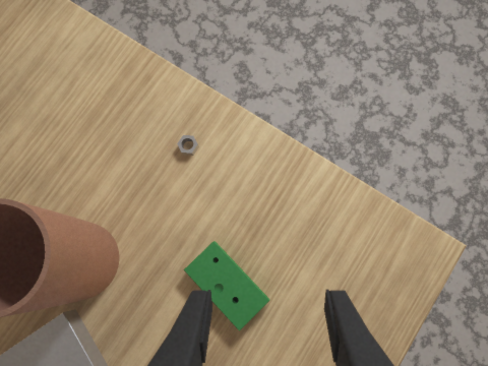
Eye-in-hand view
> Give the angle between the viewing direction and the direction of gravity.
12°
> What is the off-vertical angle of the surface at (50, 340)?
90°
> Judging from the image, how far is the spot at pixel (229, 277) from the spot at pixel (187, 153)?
4.5 inches
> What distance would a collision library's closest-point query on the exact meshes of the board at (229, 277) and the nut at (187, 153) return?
3.2 inches
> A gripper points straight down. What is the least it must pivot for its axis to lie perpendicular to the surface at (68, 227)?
89°
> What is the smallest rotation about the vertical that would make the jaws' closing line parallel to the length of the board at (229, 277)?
46°
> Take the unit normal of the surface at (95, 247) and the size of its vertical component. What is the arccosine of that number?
89°
